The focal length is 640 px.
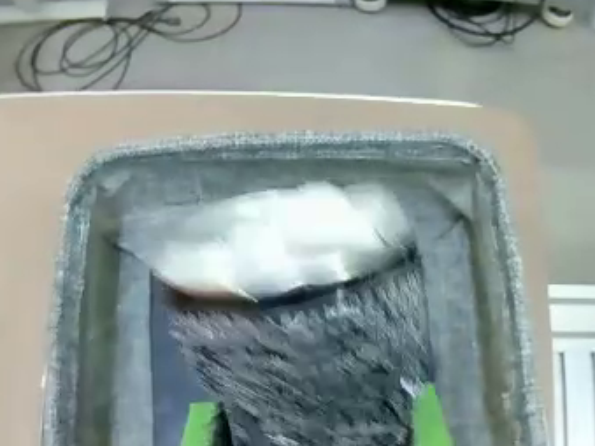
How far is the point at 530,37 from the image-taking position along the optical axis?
5.137 feet

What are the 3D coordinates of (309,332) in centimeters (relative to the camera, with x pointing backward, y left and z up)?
(-11.7, -0.2, -2.0)

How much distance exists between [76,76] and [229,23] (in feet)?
1.35

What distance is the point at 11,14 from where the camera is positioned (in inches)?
61.62

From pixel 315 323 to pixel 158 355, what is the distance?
257mm

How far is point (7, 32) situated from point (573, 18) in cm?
156.1

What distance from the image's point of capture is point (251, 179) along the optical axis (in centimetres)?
35.1

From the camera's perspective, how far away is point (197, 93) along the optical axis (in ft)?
1.41

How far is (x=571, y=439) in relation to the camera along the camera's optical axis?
1.571 ft

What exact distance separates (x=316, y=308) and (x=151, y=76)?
1.48 metres

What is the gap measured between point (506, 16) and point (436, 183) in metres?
1.43

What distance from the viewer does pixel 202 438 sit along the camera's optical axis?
0.397 feet

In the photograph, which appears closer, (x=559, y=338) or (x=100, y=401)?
(x=100, y=401)

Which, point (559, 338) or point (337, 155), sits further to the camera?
point (559, 338)

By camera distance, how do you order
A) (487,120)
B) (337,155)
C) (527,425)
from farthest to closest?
(487,120) → (337,155) → (527,425)

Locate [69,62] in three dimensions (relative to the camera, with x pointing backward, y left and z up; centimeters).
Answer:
(-152.6, 58.5, 42.1)

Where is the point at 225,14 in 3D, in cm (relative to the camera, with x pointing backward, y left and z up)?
(-157.9, 18.5, 54.3)

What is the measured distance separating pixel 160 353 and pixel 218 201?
9.4cm

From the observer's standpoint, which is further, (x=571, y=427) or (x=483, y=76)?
(x=483, y=76)

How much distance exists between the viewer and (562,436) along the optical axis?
0.48 metres

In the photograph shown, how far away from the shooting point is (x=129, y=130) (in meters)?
0.42

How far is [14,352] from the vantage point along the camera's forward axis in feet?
1.18

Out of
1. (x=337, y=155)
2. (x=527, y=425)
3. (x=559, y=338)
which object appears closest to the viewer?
(x=527, y=425)
